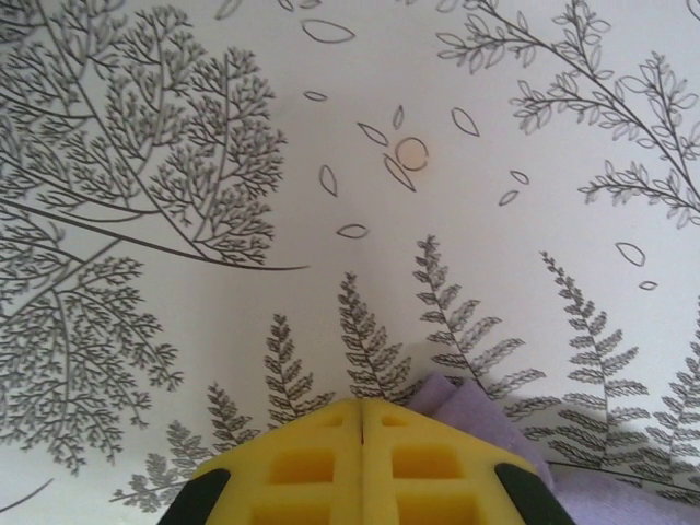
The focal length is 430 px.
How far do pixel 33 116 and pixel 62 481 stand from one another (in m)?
0.078

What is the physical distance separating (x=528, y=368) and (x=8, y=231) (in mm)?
118

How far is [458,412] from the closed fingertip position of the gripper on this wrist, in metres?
0.023

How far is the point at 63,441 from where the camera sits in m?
0.091

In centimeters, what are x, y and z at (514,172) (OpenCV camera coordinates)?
(3.7, -2.1, 9.8)

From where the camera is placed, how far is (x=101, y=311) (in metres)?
0.090

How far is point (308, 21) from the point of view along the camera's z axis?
0.091m

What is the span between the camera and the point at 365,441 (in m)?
0.071

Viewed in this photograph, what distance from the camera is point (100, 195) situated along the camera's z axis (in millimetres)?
89

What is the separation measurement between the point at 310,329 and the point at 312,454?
0.030m

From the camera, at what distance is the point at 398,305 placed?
0.318 feet

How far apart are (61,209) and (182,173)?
0.085 ft

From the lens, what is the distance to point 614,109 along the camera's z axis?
0.325ft

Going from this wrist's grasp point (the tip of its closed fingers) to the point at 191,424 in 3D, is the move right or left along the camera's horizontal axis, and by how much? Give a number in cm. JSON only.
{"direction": "left", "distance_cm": 3.8}

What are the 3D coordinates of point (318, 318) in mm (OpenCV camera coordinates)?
(-8, 12, 95)

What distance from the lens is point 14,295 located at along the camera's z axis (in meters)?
0.088

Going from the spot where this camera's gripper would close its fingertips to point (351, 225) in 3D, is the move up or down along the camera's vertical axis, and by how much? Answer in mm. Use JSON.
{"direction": "up", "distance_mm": 43}

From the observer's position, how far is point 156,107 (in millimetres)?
89

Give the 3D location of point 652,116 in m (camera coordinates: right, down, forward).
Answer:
(0.071, -0.035, 0.100)

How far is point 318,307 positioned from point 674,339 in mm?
88

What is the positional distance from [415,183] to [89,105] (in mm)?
71

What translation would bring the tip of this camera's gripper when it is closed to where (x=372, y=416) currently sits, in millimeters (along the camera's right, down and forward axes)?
(2, -5, -13)
